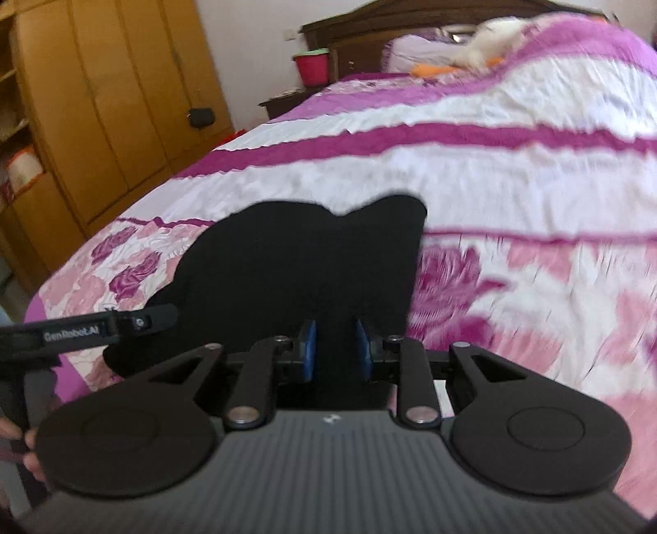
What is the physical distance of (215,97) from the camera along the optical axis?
222.4 centimetres

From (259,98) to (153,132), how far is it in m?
0.93

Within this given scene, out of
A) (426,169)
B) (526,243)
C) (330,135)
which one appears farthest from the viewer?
(330,135)

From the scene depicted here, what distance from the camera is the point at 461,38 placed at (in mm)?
1381

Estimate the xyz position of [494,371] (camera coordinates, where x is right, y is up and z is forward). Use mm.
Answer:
(46, -34, 73)

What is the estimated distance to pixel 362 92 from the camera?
121.0cm

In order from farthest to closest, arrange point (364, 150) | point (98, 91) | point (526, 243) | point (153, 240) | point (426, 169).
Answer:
point (98, 91) > point (364, 150) > point (153, 240) > point (426, 169) > point (526, 243)

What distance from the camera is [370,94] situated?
1133 mm

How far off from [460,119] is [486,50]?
897mm

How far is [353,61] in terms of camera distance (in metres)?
1.70

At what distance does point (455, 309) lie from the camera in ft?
0.67

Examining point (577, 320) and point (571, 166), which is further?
point (571, 166)

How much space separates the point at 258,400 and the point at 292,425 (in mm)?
11

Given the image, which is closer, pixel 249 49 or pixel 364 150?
pixel 364 150

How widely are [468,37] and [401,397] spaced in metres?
2.03

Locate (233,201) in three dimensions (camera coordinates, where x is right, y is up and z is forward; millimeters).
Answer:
(-155, 80, 448)

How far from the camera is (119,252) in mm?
411

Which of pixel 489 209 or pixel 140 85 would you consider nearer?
pixel 489 209

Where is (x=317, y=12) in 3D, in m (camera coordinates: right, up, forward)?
(-0.114, 1.700, 1.653)

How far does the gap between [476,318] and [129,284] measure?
15.21 inches

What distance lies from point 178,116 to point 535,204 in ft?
7.78

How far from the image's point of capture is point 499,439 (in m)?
0.04

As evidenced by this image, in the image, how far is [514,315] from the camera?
0.597 ft
